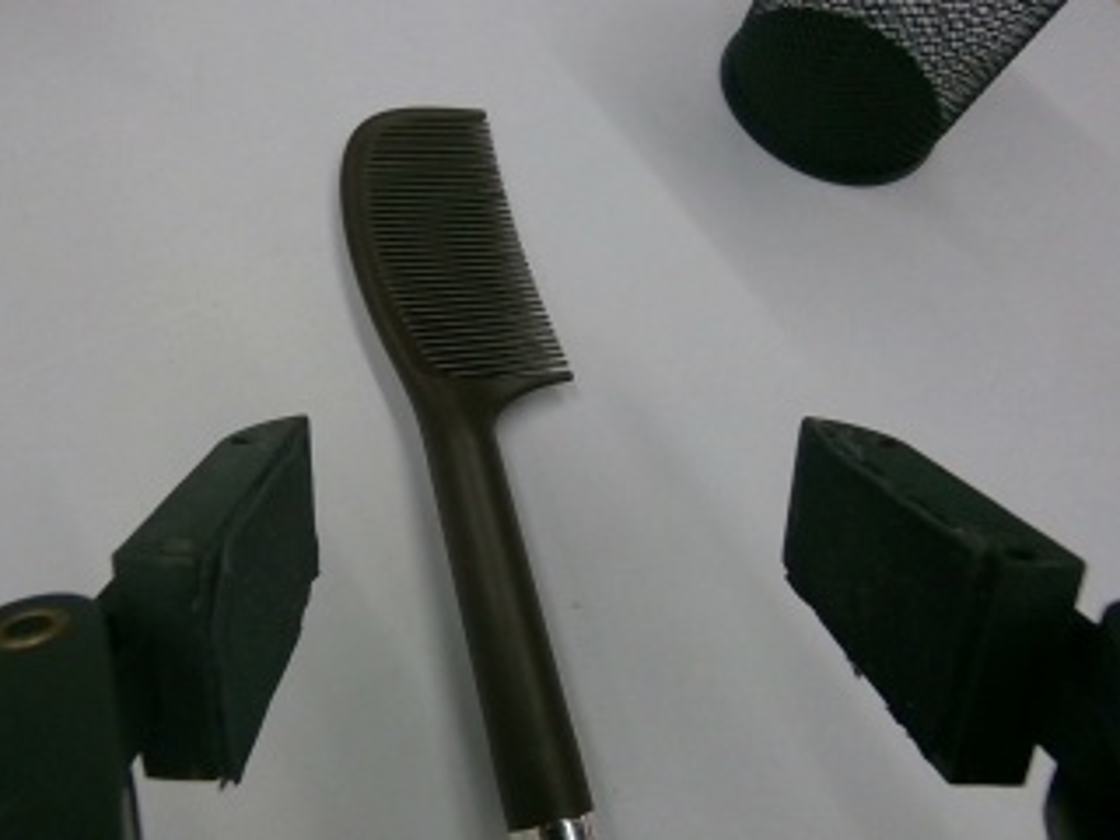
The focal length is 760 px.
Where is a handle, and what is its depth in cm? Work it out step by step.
Location: (519, 691)
Opposite edges: (468, 624), (536, 607)
Apparent size = √((536 - 468)² + (624 - 607)²) = 70 px
Physical size ≈ 1.6 cm
Depth = focal length × physical size / apparent size = 760 × 1.6 / 70 = 17.4 cm
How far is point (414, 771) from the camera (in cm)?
17.1
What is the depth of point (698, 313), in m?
0.23
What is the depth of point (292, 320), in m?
0.21
